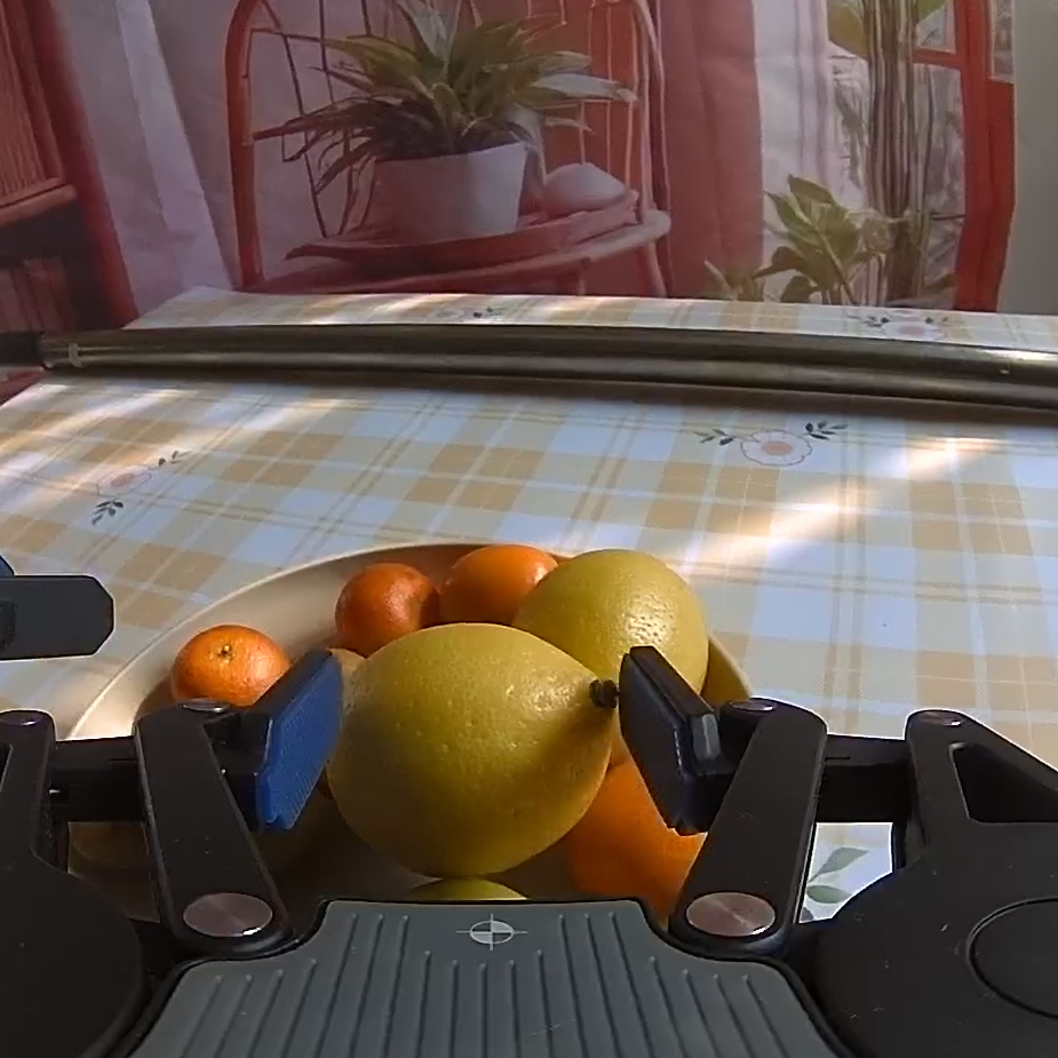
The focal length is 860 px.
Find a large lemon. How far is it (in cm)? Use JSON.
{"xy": [472, 752], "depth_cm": 12.4}
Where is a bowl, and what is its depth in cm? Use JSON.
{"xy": [320, 859], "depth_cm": 18.1}
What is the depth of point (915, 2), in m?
0.757
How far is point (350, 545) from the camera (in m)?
0.345
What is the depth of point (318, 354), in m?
0.489
